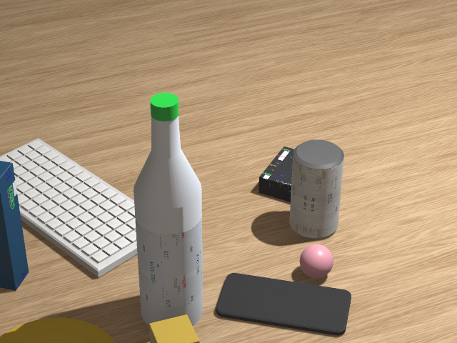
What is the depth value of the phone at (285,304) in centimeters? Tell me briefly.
Roughly 120 cm from the viewpoint.
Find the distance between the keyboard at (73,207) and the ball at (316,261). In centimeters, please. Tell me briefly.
Estimated: 35 cm.
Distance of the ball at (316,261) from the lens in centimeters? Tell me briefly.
Roughly 122 cm.
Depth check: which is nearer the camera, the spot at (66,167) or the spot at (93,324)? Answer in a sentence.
Pretty sure it's the spot at (93,324).
